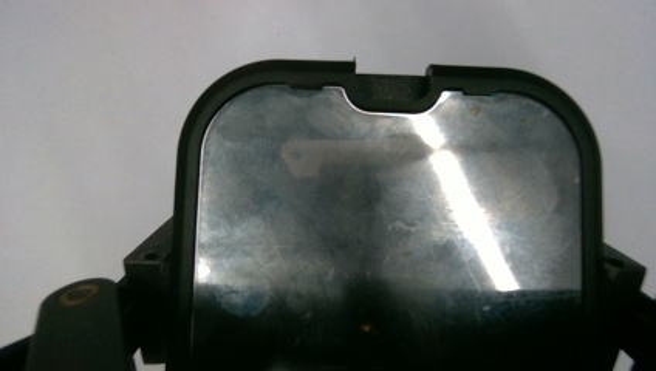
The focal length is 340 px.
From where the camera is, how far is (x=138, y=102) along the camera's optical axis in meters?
0.149

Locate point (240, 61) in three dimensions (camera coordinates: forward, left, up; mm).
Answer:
(152, 39, 56)

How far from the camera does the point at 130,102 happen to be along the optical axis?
14.9 cm

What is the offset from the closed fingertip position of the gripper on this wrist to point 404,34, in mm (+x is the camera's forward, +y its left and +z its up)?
(41, -26, 75)

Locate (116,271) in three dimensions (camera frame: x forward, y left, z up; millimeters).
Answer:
(146, 92, -38)

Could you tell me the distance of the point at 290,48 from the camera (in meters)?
0.153

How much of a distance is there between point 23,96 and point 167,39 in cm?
6.8

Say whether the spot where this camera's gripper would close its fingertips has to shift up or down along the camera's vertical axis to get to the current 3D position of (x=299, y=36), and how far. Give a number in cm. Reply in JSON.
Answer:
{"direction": "up", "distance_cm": 7.5}

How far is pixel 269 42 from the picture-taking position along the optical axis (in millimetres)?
153

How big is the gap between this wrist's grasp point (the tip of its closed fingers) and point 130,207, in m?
0.100

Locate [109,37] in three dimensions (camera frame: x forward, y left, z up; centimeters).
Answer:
(15.0, 9.8, 6.6)

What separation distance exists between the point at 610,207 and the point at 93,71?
23.7 centimetres

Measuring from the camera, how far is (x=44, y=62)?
149 mm

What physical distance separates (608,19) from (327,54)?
130 millimetres

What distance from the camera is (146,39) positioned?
5.96 inches

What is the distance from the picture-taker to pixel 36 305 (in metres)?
0.145

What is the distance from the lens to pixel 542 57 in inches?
5.99

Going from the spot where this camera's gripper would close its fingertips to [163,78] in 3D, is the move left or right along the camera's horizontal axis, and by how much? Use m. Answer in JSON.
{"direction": "left", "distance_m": 0.083}

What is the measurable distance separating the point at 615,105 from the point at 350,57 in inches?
4.77

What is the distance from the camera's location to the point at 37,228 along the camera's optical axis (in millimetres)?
146

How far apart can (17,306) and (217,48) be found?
143 mm

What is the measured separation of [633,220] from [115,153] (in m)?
0.229
